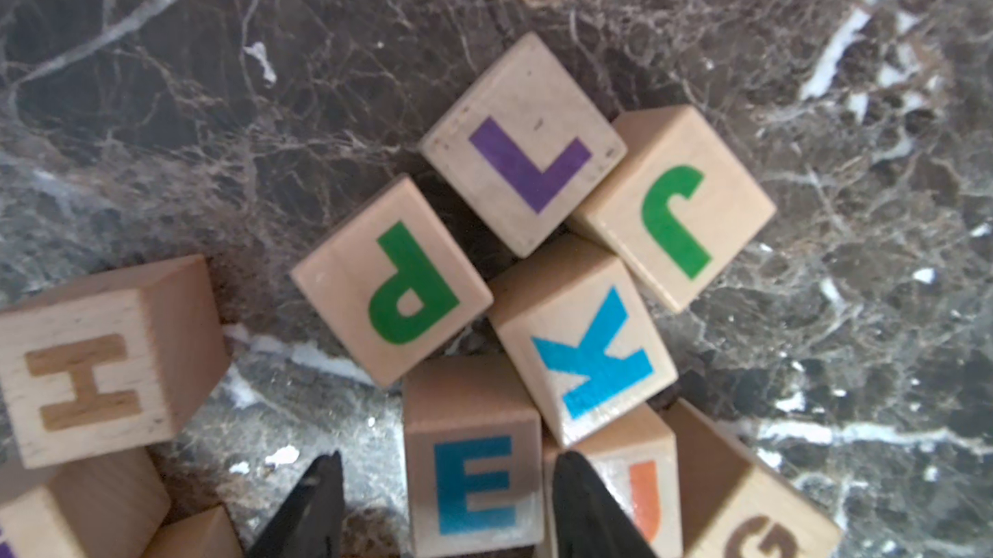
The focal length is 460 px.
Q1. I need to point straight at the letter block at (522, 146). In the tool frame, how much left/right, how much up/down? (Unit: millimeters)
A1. 16mm right, 59mm up

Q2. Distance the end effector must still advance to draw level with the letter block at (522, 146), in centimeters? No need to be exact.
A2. 2cm

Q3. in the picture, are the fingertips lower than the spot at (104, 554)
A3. no

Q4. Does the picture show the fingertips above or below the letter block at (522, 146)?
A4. below

